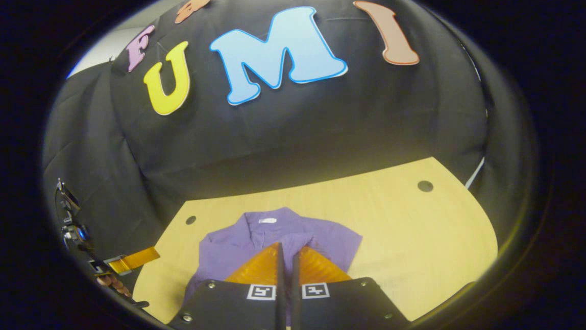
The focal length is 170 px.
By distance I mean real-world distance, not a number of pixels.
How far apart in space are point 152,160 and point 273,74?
73.4 cm

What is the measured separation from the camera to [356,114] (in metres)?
0.401

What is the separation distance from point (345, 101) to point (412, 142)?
0.869 feet

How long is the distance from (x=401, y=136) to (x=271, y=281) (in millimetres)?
517

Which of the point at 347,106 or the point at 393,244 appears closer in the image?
the point at 393,244

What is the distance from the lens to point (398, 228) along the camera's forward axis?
28.8cm

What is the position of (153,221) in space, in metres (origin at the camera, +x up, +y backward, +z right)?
(-0.406, -0.693, -0.880)

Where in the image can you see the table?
[418,236]

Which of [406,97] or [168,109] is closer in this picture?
[406,97]

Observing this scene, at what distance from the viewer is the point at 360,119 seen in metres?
0.408

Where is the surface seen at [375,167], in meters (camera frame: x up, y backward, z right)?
(-0.009, -0.484, 0.270)

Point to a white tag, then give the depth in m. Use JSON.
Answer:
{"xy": [267, 219], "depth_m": 0.428}

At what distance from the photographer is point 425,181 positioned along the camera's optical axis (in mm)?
368

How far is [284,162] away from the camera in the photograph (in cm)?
51.2

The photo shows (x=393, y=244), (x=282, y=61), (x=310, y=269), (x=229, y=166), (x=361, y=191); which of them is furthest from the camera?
(x=229, y=166)

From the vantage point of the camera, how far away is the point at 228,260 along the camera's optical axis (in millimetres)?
326

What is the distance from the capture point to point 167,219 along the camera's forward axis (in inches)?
32.16

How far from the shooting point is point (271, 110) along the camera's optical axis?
426mm

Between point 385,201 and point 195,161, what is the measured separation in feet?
2.181

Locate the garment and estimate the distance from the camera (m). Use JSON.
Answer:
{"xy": [327, 241], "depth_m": 0.317}
